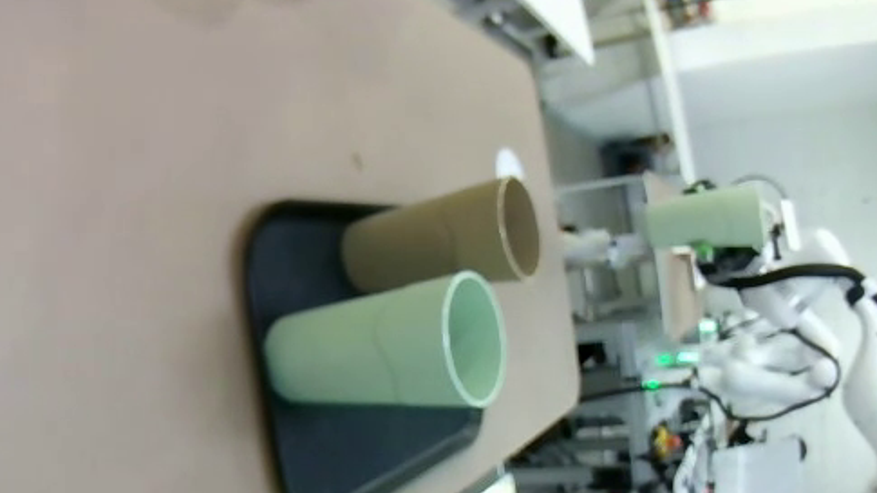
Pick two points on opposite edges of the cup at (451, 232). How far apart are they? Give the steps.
Actual size: about 16.6 cm
Edges: (342, 242), (535, 226)
Size in the image = sqrt((535 - 342)^2 + (242 - 226)^2) = 194 px
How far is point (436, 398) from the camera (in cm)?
40.8
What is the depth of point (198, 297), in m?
0.426
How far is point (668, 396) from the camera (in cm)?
222.5
